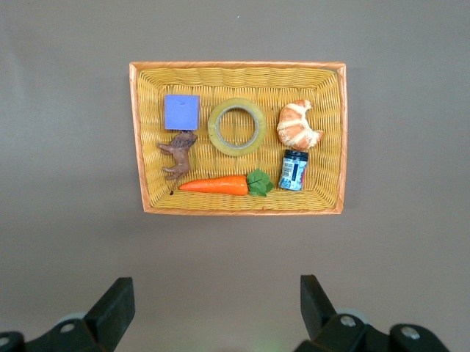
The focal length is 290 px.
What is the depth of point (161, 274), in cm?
64.5
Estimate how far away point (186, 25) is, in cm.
55.8
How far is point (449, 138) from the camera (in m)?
0.592
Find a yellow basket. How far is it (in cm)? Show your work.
Location: (272, 84)
Opposite edges: (135, 138), (346, 138)
Span in pixels = 346 − 135 = 211 px
Actual span ≈ 39.7 cm
Distance from the camera = focal length × actual span ÷ span in pixels = 290 × 39.7 ÷ 211 = 54.6 cm
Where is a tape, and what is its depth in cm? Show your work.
Location: (236, 103)
Opposite edges: (208, 126), (266, 126)
Span in pixels = 266 − 208 = 58 px
Actual span ≈ 11.4 cm
Distance from the camera = focal length × actual span ÷ span in pixels = 290 × 11.4 ÷ 58 = 57.0 cm
